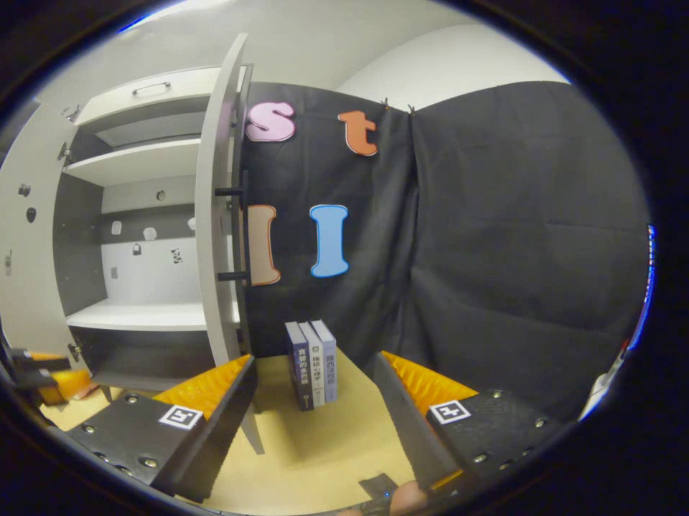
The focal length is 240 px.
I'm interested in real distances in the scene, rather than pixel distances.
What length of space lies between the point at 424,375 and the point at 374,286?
2.687 ft

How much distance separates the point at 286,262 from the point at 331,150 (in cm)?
51.9

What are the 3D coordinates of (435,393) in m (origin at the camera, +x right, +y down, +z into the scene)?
(0.050, 0.077, 0.091)

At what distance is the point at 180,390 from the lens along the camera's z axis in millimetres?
76

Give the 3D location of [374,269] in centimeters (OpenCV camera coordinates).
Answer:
(11.9, 5.0, 90.7)

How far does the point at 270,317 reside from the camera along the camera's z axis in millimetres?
766

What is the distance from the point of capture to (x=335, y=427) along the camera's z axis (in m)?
0.423

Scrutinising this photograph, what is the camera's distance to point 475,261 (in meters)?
0.736

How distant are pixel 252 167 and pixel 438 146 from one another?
77.7 centimetres

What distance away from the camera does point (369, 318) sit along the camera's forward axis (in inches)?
36.51

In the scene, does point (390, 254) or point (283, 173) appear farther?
point (390, 254)

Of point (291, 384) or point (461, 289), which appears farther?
point (461, 289)

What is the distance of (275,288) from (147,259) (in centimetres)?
45.2

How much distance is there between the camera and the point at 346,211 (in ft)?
2.782

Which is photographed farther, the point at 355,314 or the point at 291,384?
the point at 355,314

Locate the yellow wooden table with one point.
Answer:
[318, 444]

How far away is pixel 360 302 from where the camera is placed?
90.2 centimetres

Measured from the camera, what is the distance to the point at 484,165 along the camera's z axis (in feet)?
2.223
